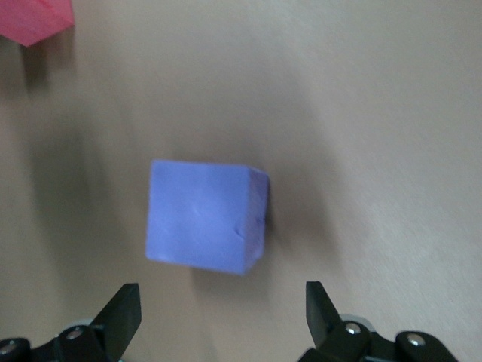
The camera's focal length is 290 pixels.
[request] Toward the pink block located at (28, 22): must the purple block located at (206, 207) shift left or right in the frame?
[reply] Left.
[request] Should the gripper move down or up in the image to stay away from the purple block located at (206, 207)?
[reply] Down.
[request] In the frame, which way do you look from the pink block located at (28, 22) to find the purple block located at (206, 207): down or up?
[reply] Down.
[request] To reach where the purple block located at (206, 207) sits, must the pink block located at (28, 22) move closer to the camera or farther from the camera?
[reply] Closer.
